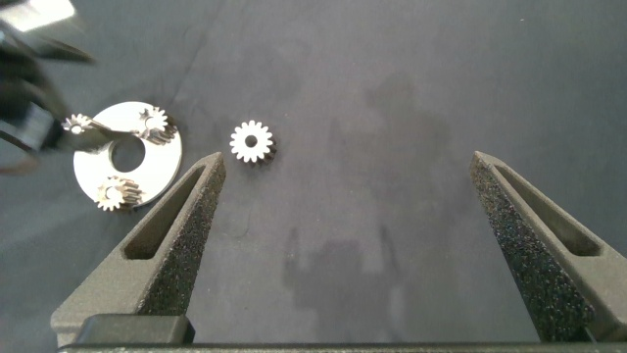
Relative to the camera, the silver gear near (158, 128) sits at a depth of 388 mm.
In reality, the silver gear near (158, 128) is 45 mm wide.
